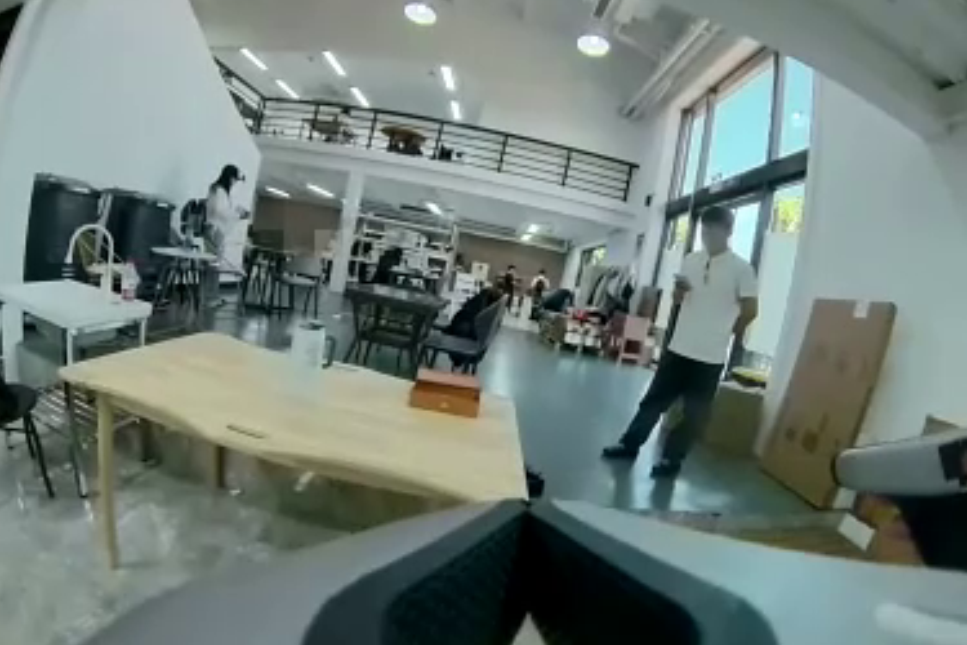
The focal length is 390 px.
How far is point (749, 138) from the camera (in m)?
4.147
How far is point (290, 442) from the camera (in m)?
0.827
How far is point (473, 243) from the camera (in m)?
7.304
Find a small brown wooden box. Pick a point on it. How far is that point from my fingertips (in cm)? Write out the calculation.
Where the fingertips would meet: pixel (547, 488), depth ~ 11.0 cm
Small brown wooden box: pixel (447, 393), depth ~ 134.9 cm
Ahead = object depth - fingertip depth = 134.9 - 11.0 = 123.9 cm
Right of the fingertips ~ -26.5 cm
Down from the fingertips ~ 24.6 cm
Total distance = sqrt(ahead**2 + right**2 + down**2) = sqrt(123.9**2 + (-26.5)**2 + 24.6**2) = 129.1 cm
